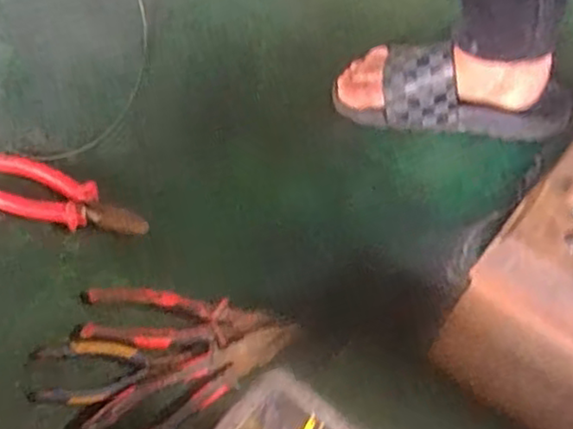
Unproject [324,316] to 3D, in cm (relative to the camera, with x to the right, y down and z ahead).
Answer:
(3.8, 10.4, 70.1)

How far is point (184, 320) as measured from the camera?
61.6cm

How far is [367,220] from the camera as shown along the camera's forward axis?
766 mm

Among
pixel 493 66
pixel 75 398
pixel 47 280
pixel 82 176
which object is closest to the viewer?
pixel 75 398

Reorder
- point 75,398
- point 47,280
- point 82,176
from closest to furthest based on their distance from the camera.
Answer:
point 75,398
point 47,280
point 82,176

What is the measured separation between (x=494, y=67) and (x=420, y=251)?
0.698 ft

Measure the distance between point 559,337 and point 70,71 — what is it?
599mm

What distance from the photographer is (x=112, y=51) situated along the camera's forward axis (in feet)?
2.729

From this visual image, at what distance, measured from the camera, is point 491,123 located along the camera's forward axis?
82.1 centimetres

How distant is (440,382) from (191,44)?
19.84 inches

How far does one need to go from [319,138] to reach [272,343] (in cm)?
30.4

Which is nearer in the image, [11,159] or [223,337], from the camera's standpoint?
[223,337]

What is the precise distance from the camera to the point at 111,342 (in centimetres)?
59.2

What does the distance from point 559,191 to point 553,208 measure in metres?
0.020

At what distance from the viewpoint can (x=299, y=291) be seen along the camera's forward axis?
715 mm

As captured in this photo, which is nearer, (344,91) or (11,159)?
(11,159)

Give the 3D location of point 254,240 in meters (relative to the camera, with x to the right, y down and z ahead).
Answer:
(-0.036, 0.028, 0.745)

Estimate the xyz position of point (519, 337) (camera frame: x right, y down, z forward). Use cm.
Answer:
(21.4, 11.6, 66.0)

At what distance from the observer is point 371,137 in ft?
2.693

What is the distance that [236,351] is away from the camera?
23.40 inches

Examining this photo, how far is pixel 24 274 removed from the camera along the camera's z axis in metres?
0.626

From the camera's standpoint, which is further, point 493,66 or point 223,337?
point 493,66

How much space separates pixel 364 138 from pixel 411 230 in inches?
5.25
